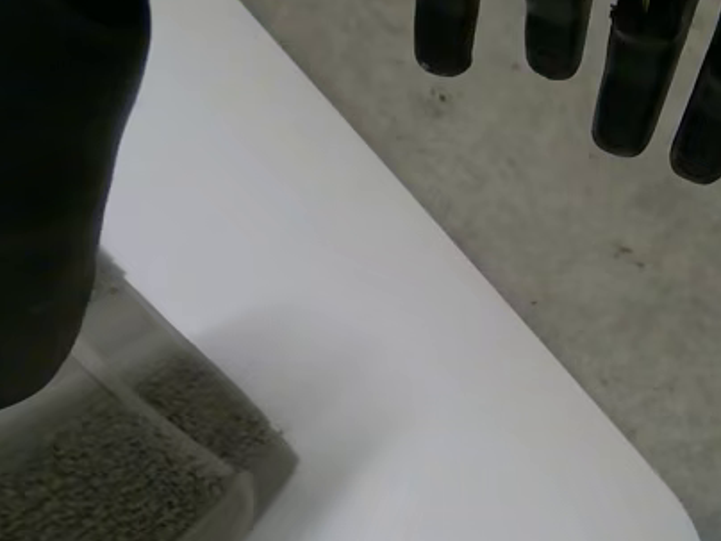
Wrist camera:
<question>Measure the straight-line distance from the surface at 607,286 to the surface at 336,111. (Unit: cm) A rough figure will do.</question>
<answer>Roughly 29 cm in a straight line.</answer>
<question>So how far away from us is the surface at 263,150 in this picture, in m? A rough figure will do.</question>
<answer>I'd estimate 0.49 m.</answer>
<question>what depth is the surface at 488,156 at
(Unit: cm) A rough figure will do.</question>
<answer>I'd say 61 cm.</answer>
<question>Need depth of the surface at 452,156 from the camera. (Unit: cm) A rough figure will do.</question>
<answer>The camera is 62 cm from the surface at 452,156.</answer>
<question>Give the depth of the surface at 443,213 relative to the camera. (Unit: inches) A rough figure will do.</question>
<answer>The surface at 443,213 sits about 25 in away.</answer>
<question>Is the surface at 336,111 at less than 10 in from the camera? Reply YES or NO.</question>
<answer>NO</answer>
